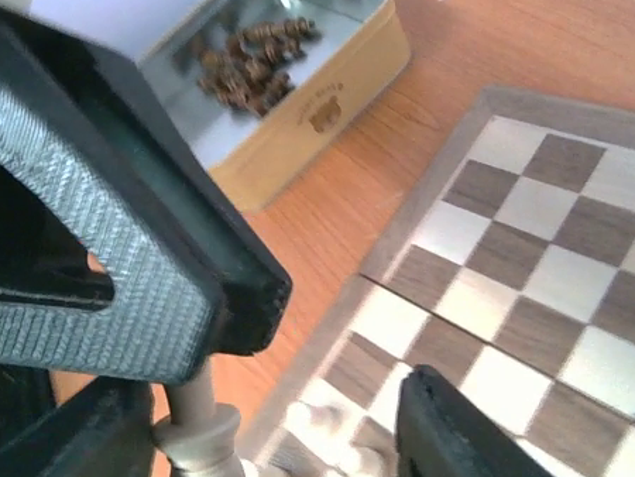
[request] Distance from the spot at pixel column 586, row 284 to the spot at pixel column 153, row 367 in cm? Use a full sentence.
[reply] Going straight from the spot at pixel column 153, row 367 to the spot at pixel column 586, row 284 covers 23.1 cm.
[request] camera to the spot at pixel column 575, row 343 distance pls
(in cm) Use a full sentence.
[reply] The camera's distance to the spot at pixel column 575, row 343 comes out to 25.0 cm.
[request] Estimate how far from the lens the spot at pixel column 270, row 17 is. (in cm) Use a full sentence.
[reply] From where the picture was taken, the spot at pixel column 270, row 17 is about 50.6 cm away.
